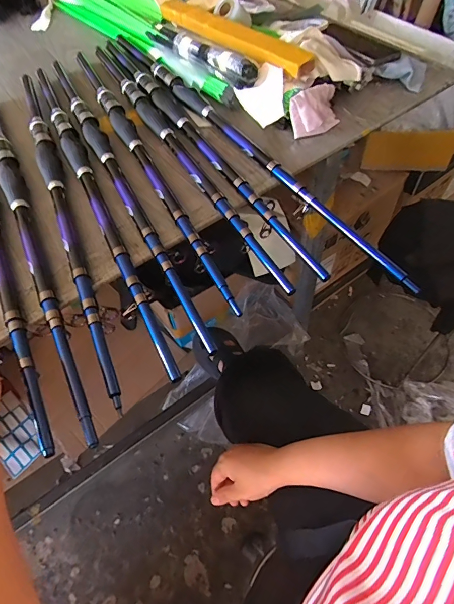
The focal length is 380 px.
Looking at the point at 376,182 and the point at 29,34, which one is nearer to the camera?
the point at 29,34

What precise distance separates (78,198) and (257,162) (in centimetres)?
25.4

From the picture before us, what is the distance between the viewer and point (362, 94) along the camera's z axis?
0.637 metres

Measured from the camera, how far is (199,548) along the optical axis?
0.976 meters

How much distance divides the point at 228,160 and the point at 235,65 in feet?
0.493

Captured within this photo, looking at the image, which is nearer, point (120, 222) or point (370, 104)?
point (120, 222)

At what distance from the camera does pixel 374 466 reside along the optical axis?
0.429 m

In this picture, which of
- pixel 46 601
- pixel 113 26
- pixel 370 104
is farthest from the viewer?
pixel 46 601

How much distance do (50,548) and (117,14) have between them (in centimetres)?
127.3

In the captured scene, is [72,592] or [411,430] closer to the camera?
[411,430]

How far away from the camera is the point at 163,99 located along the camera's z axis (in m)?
0.629

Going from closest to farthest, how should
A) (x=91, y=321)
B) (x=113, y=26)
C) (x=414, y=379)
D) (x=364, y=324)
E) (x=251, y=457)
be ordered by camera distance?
(x=91, y=321) → (x=251, y=457) → (x=113, y=26) → (x=414, y=379) → (x=364, y=324)

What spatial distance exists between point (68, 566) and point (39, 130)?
1.014 meters

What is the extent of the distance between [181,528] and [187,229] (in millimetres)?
868

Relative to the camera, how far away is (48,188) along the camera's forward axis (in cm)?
52.9

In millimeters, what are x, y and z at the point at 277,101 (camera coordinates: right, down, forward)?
(75, -301, 577)

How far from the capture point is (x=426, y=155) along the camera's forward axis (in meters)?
1.179

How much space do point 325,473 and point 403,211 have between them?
2.178 ft

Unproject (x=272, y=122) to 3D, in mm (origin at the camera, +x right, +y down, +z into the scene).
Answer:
(68, -271, 580)

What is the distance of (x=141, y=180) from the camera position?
1.802 feet

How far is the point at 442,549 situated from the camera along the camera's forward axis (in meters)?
0.245

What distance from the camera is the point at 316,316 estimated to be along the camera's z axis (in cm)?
132.1

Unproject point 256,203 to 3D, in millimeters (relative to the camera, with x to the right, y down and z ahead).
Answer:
(38, -125, 489)
